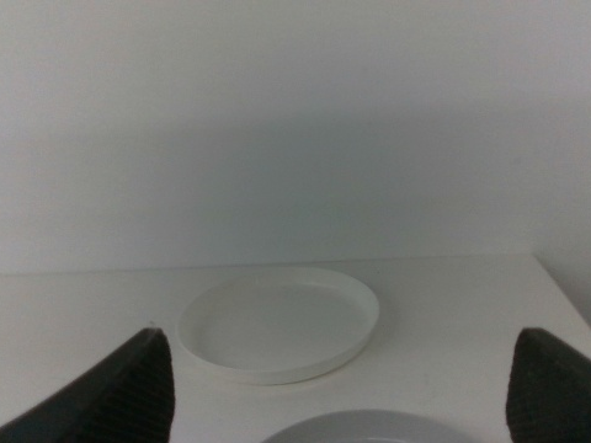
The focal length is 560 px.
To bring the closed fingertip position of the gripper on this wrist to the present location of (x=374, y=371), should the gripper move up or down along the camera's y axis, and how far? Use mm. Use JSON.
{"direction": "down", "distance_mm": 91}

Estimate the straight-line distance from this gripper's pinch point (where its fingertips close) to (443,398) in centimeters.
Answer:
33.3

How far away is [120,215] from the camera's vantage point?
64.6 cm

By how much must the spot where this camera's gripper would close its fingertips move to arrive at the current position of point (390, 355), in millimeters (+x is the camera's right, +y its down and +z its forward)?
(72, 83, 356)

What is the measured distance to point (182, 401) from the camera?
0.435 m

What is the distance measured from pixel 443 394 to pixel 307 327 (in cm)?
14.9

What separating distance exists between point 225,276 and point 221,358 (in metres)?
0.161

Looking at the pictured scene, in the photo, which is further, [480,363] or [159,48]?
[159,48]

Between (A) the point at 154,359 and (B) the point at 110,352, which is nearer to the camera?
(A) the point at 154,359

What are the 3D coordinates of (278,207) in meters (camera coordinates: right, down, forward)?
(-0.019, -0.016, 0.643)

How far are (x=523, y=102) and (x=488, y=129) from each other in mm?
45

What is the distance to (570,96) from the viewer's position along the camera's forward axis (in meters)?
0.584

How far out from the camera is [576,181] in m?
0.618

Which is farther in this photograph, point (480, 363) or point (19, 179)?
point (19, 179)

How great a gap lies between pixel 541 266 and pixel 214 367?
382mm

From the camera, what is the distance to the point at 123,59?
577mm

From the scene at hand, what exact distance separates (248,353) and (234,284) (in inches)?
4.32

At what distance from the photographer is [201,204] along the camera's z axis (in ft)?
2.100

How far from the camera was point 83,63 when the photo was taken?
57.9 cm

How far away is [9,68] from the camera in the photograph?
1.921 feet

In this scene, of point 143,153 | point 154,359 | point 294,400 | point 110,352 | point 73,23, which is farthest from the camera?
point 143,153

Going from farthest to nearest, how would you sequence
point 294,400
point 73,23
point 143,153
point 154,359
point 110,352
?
1. point 143,153
2. point 73,23
3. point 110,352
4. point 294,400
5. point 154,359

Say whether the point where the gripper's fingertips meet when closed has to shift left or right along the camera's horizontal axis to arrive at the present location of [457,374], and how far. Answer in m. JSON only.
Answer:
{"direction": "right", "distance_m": 0.120}

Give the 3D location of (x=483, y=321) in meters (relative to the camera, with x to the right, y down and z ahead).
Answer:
(0.175, 0.094, 0.517)

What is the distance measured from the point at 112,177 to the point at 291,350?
29.1 cm

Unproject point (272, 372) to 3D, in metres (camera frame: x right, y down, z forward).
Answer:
(-0.018, 0.120, 0.445)

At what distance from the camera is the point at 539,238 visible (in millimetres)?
646
